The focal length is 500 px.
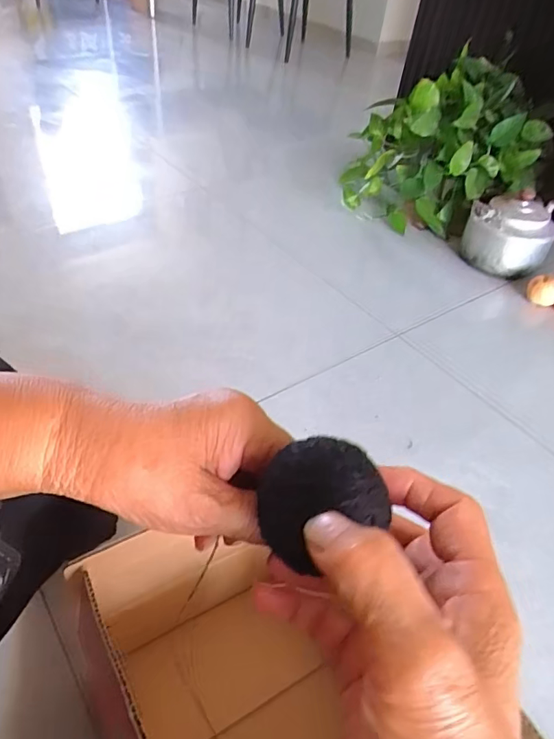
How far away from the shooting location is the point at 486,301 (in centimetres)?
124.1

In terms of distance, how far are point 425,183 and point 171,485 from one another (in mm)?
1374

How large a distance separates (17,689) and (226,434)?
21.66 inches

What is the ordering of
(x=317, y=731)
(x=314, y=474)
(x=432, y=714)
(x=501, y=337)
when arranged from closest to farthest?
(x=432, y=714), (x=314, y=474), (x=317, y=731), (x=501, y=337)

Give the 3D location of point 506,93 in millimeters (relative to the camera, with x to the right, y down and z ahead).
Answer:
(609, -731, 1369)

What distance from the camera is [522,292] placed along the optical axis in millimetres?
1223

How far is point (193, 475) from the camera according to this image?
208mm

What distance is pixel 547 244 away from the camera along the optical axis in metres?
1.21

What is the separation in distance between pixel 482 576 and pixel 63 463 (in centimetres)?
17.1

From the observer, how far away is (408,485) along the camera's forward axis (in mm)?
216

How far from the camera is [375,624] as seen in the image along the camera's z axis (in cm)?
14.6

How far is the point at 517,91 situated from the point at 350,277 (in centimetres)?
67.0

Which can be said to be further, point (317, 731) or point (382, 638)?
point (317, 731)

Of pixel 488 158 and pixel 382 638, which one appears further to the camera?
pixel 488 158

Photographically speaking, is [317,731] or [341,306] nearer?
[317,731]

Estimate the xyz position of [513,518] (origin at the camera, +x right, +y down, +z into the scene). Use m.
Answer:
(0.358, 0.227, 0.765)

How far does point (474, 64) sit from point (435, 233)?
46.9cm

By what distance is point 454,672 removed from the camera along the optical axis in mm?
137

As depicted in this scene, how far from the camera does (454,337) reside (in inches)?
43.33

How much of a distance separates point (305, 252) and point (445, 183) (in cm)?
41.9

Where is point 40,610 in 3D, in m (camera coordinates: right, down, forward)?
(-0.287, 0.292, 0.579)

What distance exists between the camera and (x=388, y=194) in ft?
4.88

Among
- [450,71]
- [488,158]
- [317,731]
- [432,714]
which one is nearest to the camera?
[432,714]
